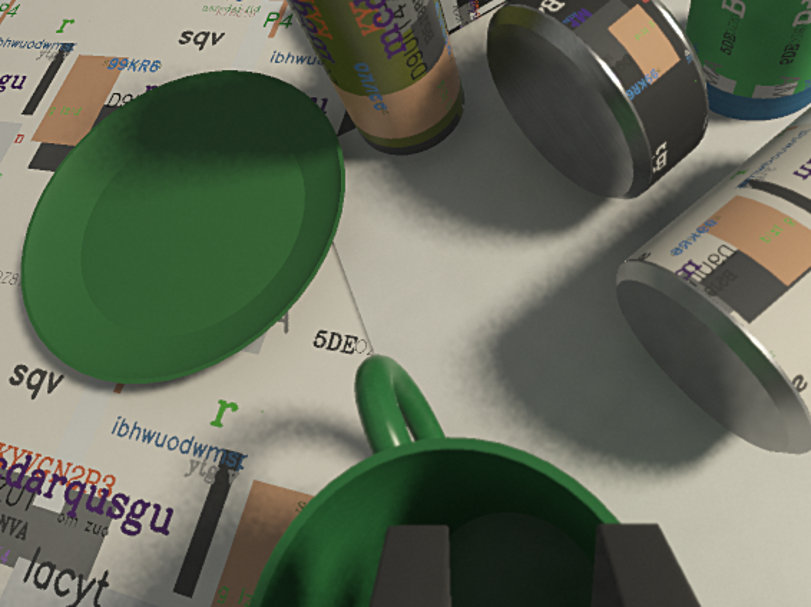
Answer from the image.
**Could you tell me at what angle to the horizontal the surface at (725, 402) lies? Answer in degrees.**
90 deg

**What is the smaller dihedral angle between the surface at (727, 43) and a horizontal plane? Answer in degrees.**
90 deg

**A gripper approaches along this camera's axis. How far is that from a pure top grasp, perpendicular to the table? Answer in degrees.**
26 deg

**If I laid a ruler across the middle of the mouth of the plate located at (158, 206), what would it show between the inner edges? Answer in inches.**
6.2 inches

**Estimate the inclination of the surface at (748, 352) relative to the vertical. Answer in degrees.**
42 deg

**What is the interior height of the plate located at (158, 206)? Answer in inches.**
0.4 inches

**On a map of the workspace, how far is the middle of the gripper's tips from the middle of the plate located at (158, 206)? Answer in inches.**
8.5 inches

